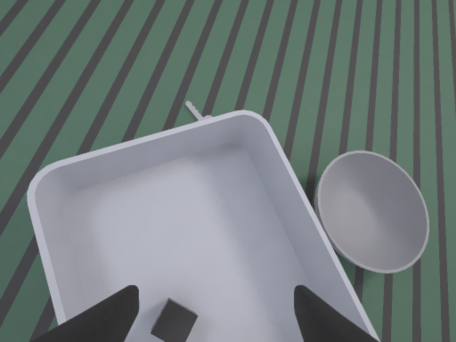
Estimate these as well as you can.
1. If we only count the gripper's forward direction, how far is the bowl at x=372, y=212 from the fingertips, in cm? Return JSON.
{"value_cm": 21.8}
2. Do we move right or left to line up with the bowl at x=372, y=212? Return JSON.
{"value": "right"}
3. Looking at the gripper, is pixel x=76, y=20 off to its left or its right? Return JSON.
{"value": "left"}
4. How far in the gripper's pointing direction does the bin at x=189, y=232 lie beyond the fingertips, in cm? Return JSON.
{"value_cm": 15.9}
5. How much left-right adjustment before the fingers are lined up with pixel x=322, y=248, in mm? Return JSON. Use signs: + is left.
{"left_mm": -91}
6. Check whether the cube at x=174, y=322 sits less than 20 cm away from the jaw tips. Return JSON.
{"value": true}
